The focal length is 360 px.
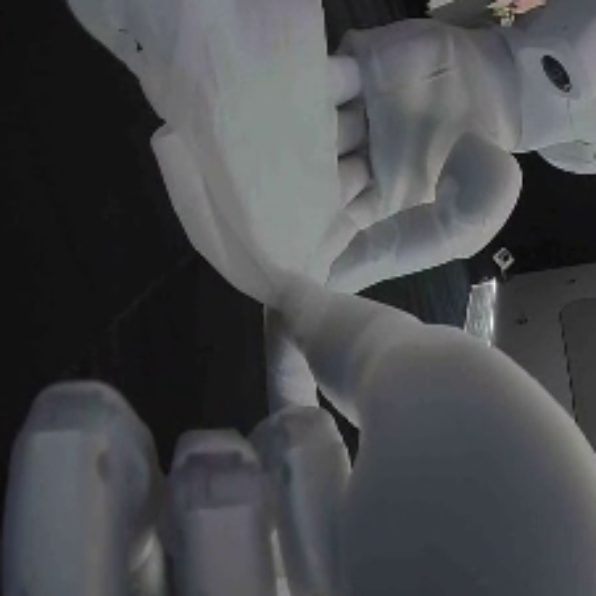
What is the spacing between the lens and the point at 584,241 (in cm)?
227.4

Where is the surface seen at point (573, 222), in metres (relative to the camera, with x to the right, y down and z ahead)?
(2.154, -0.606, 2.293)

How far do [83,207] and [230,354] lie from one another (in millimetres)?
347

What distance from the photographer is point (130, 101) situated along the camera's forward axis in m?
0.59

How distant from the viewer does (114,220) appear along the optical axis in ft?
1.80

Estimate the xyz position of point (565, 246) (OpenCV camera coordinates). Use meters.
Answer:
(2.164, -0.454, 2.397)

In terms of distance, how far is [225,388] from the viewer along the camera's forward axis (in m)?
0.68

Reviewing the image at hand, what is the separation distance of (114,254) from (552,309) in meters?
2.67

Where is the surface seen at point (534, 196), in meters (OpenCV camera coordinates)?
(1.850, -0.754, 2.445)

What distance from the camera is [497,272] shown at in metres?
2.80

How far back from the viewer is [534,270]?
2.63 meters

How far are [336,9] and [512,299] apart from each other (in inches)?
84.08

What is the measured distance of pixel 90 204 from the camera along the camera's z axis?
0.52 m

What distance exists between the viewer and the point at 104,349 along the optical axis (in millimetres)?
502

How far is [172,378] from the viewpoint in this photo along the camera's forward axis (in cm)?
58.9
